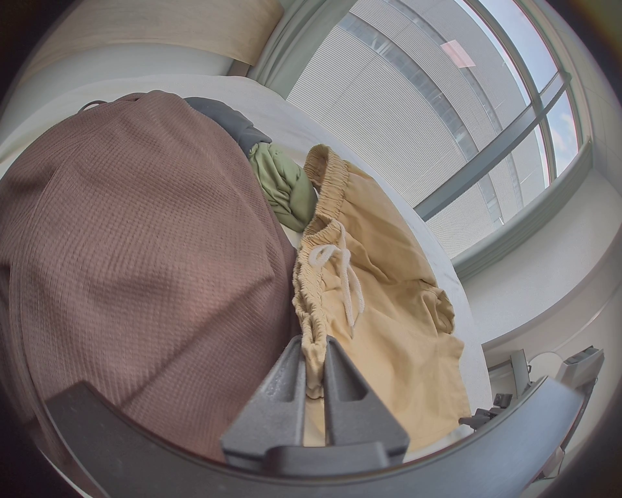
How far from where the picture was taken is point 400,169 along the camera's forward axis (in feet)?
3.610

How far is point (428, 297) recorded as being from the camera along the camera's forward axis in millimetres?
231

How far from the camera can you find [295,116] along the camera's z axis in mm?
590

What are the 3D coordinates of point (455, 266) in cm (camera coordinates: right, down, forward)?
(148.0, 17.2, 137.8)

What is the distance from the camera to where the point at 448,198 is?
3.503 ft

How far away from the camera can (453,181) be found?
41.19 inches

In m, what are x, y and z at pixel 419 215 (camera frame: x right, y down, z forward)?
(0.915, -0.282, 1.250)

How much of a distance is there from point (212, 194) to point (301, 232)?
0.402 feet

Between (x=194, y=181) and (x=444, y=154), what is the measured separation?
1.541 metres

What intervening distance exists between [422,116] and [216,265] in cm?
139.5

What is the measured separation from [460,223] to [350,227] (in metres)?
1.675

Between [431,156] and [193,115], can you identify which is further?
[431,156]

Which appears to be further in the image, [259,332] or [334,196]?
[334,196]

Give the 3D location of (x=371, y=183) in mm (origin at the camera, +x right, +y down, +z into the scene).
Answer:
(73, -79, 187)

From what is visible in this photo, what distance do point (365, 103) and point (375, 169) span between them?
472 millimetres

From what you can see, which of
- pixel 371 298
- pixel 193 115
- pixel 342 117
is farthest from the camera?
pixel 342 117

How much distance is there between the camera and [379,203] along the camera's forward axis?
18.5 cm

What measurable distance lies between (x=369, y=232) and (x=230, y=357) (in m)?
0.183

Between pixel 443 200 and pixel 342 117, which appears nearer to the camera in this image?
pixel 342 117

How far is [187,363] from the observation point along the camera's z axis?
2.36 inches

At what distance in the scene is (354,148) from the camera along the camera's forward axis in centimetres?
103.6

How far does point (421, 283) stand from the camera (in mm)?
225

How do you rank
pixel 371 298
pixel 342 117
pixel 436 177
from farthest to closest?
pixel 436 177, pixel 342 117, pixel 371 298
